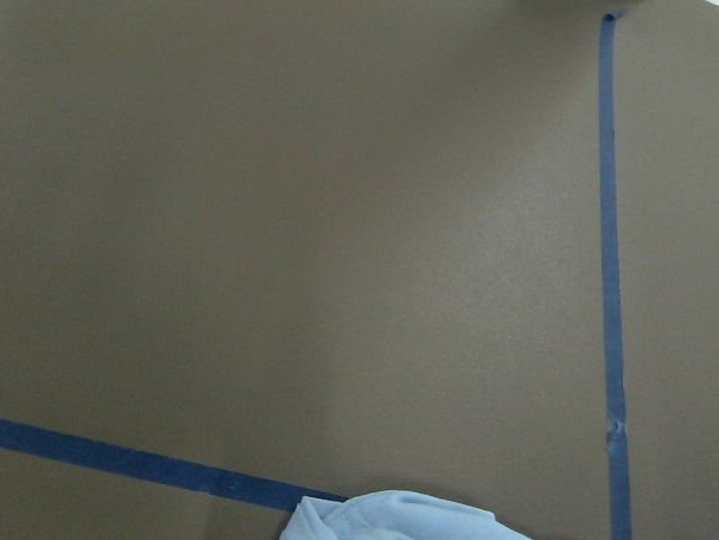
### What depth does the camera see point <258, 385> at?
I'd say 23.6 centimetres.

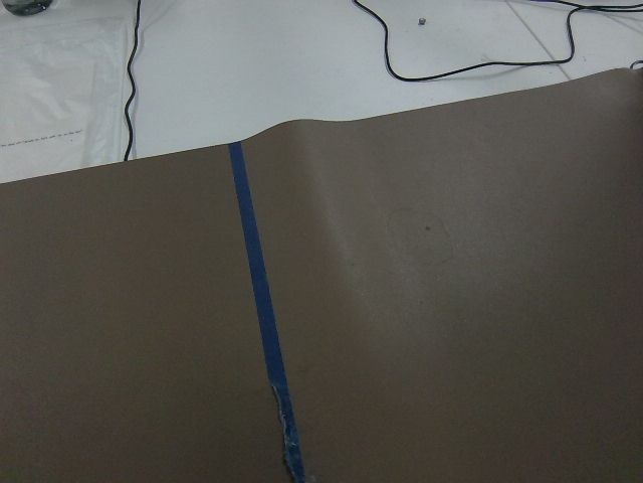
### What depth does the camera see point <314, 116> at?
I'd say 54.2 centimetres.

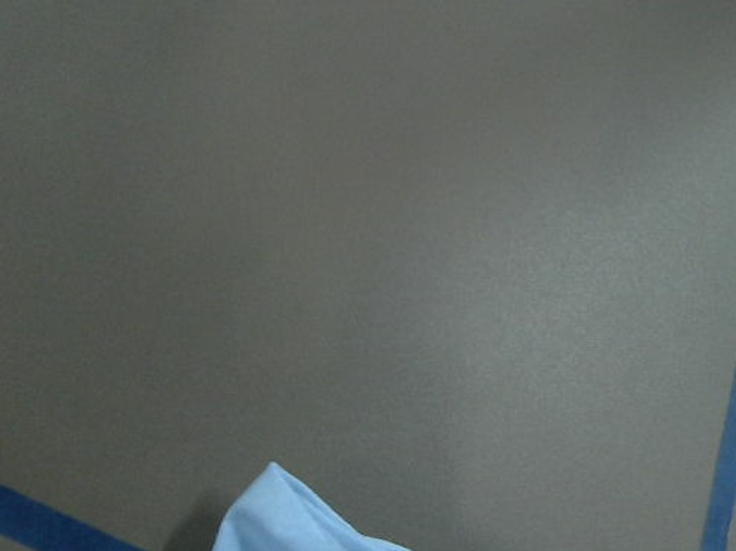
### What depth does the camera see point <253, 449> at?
I'd say 19.4 centimetres.

